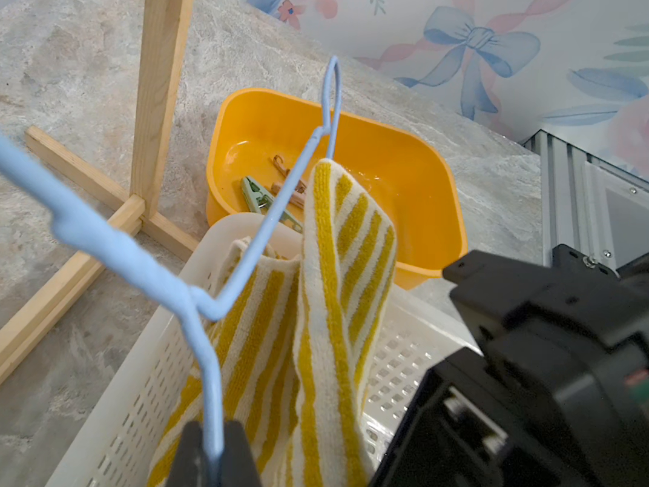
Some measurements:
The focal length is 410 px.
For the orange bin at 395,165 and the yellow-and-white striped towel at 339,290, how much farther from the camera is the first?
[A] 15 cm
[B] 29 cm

[B] 29 cm

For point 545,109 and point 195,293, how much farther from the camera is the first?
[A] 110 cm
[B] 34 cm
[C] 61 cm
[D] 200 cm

[C] 61 cm

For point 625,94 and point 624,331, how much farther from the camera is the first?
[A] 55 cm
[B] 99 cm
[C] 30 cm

[A] 55 cm

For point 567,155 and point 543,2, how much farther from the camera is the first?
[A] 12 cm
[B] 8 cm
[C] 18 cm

[A] 12 cm

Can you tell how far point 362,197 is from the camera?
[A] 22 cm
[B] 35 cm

[A] 22 cm

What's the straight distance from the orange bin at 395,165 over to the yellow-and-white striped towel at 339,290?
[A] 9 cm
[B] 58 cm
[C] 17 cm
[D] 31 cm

[D] 31 cm

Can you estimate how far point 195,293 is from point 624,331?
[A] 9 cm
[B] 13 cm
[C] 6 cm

[A] 9 cm

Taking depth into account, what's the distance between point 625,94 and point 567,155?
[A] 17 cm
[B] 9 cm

[B] 9 cm

